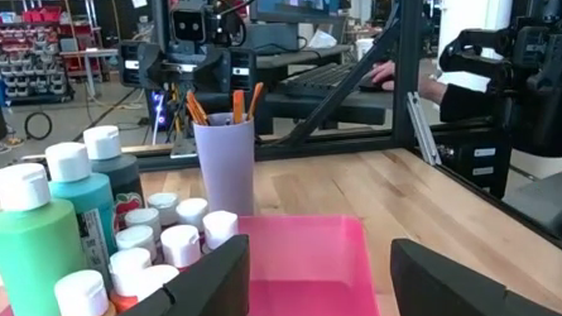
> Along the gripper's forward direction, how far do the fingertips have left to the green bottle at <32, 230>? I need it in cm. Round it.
10 centimetres
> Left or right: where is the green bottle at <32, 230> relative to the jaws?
left
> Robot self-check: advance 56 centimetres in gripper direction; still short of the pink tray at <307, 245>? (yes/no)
no
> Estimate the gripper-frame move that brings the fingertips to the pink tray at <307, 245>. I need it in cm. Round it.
right by 1 centimetre; down by 12 centimetres; forward by 22 centimetres
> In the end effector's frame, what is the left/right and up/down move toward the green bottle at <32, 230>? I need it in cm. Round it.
left by 15 centimetres; down by 5 centimetres
